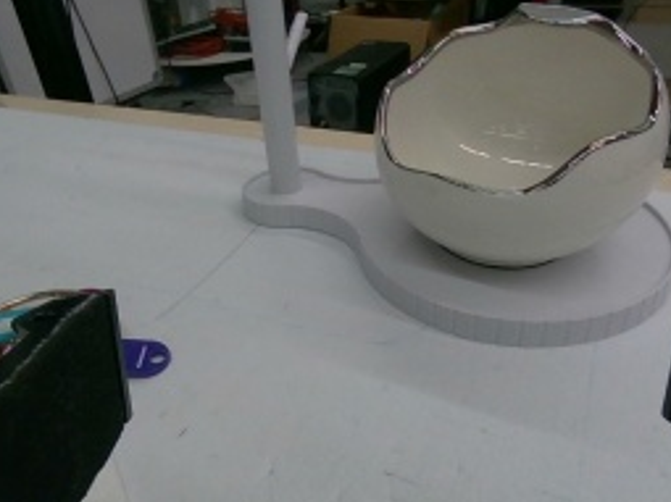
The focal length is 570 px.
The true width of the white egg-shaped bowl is 12.4cm.
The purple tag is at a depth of 26.3cm.
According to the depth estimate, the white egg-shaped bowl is 31.6cm from the camera.
